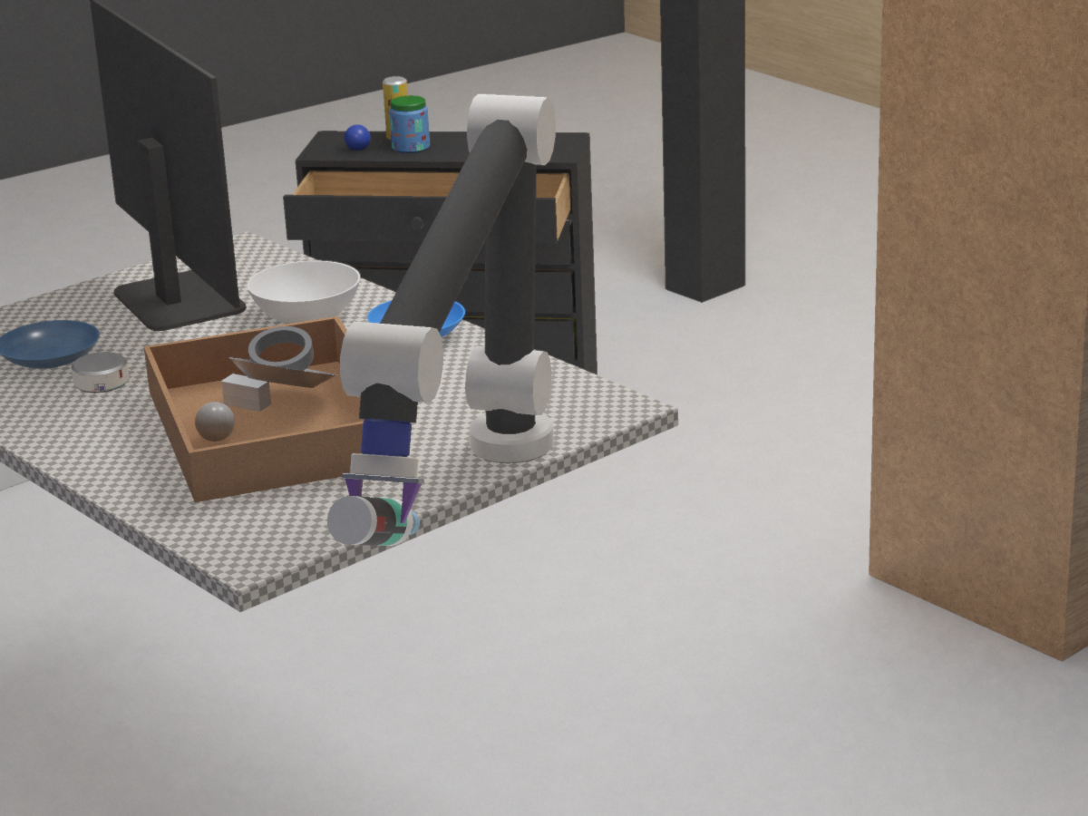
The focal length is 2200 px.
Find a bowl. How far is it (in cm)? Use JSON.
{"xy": [48, 343], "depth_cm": 351.7}
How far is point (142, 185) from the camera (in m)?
3.700
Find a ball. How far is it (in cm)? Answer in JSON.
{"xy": [214, 422], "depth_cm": 313.0}
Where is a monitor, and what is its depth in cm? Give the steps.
Pixel: (168, 174)
Edges: (144, 31), (183, 325)
Apparent span = sqrt((183 - 144)^2 + (325 - 31)^2) = 297 px
Real span ≈ 47.4 cm
Depth = focal length * real span / apparent span = 2200 * 47.4 / 297 = 351.1 cm
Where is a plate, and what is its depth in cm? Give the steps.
Pixel: (282, 374)
Edges: (238, 367), (325, 381)
Apparent span = sqrt((325 - 238)^2 + (381 - 367)^2) = 88 px
Real span ≈ 12.7 cm
Depth = focal length * real span / apparent span = 2200 * 12.7 / 88 = 317.5 cm
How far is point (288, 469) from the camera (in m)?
3.019
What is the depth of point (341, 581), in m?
4.254
